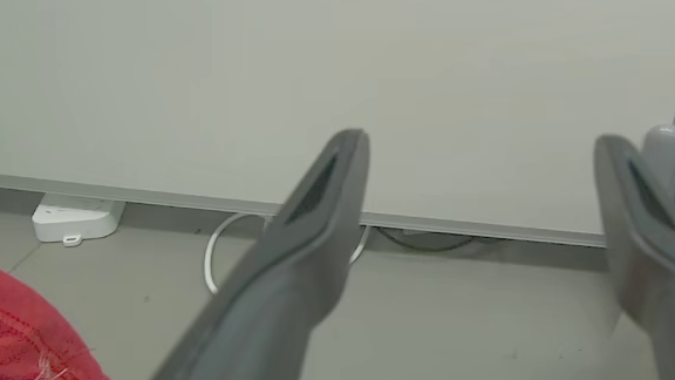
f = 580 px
Of the spot at column 571, row 181 and the spot at column 261, row 203, the one farther from the camera is the spot at column 261, row 203.
